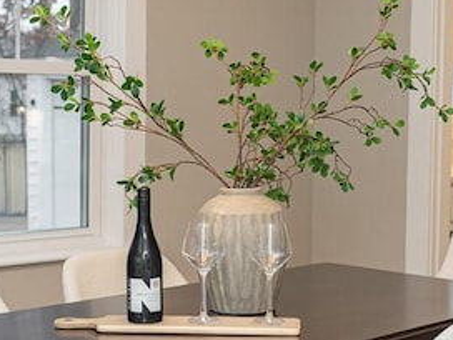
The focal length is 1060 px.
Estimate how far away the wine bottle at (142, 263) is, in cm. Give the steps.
Edge pixels: (145, 186), (144, 323)
Actual span ≈ 30.9 cm
Span in the image = √((145 - 144)² + (323 - 186)²) = 137 px
Distance from the camera = focal length × actual span / span in the image = 1060 × 30.9 / 137 = 239.1 cm
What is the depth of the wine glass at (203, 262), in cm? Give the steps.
Edge pixels: (188, 225), (210, 321)
Actual span ≈ 22.5 cm
Span in the image = √((210 - 188)² + (321 - 225)²) = 98 px
Distance from the camera = focal length × actual span / span in the image = 1060 × 22.5 / 98 = 243.4 cm
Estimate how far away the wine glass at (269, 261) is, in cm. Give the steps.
Edge pixels: (256, 220), (275, 319)
Actual span ≈ 23.2 cm
Span in the image = √((275 - 256)² + (319 - 220)²) = 101 px
Distance from the camera = focal length × actual span / span in the image = 1060 × 23.2 / 101 = 243.5 cm
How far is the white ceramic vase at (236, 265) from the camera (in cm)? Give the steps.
Edge pixels: (240, 188), (240, 315)
Actual span ≈ 29.6 cm
Span in the image = 315 - 188 = 127 px
Distance from the camera = focal length × actual span / span in the image = 1060 × 29.6 / 127 = 247.1 cm
